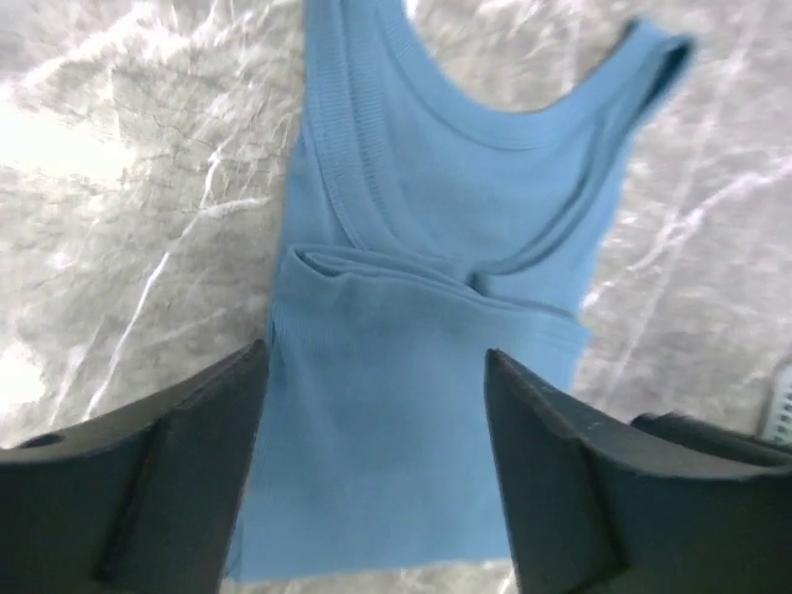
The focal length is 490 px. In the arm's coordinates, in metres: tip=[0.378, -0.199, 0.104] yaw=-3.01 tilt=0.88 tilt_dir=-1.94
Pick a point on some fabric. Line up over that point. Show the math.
Fabric: pixel (447, 222)
Going straight down, the gripper lands at: (289, 316)
Offset right in the image ≈ 0.088 m
Offset up in the image ≈ 0.045 m
Image right, in the arm's axes = (cos(yaw), sin(yaw)) = (cos(-3.01), sin(-3.01)) = (-0.991, -0.131)
Image up, in the arm's axes = (-sin(yaw), cos(yaw)) = (0.131, -0.991)
Move = offset right × image right + offset up × image up = 0.088 × (-0.991, -0.131) + 0.045 × (0.131, -0.991) = (-0.081, -0.056) m
Goal = tip + move = (0.378, -0.199) + (-0.081, -0.056) = (0.297, -0.255) m
Length of the move = √((-0.081)² + (-0.056)²) = 0.098 m
Already lined up (within 0.02 m)? 0.098 ≥ 0.02, so no
